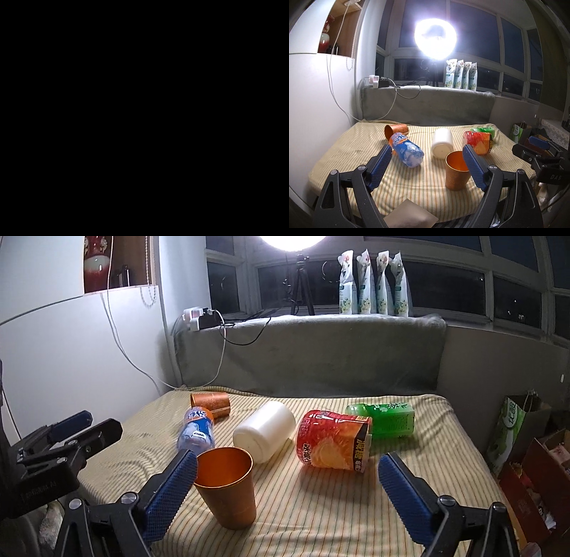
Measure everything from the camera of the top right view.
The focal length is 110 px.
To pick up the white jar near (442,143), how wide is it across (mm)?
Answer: Approximately 66 mm
